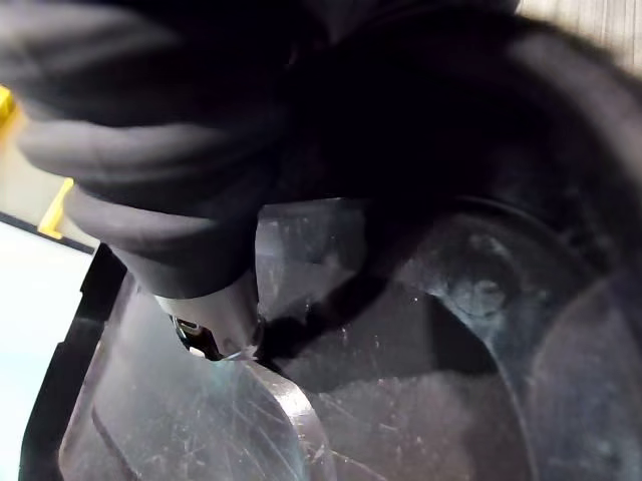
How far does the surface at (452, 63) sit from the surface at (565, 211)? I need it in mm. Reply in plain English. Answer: Straight line: 52 mm.
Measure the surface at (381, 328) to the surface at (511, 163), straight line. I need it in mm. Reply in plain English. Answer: About 52 mm apart.
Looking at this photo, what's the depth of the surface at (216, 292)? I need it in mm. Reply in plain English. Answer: Around 68 mm.
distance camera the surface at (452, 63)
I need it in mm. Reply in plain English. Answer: It's roughly 86 mm from the lens.
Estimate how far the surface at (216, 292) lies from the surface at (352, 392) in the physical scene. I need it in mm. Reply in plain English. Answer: approx 44 mm
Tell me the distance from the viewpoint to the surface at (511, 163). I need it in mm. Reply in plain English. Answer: About 74 mm from the camera.
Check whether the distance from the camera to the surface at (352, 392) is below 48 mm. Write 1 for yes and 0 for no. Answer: 0
